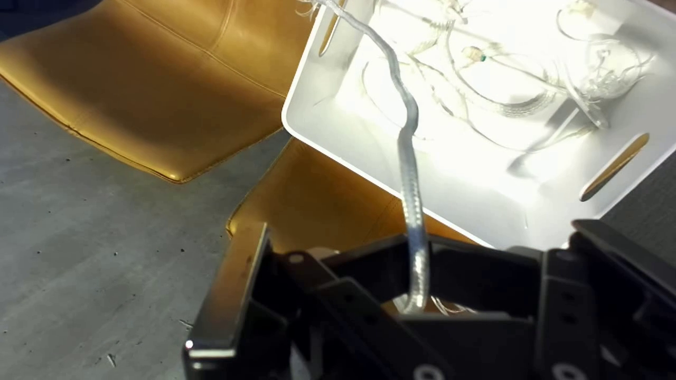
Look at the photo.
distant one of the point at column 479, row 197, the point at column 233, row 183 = point at column 233, row 183
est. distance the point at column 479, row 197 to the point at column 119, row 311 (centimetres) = 51
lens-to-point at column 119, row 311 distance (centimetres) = 47
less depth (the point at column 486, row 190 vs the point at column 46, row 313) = point at column 46, row 313
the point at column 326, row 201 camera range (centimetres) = 59
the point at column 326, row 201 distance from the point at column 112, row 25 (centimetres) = 47
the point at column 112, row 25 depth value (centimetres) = 65
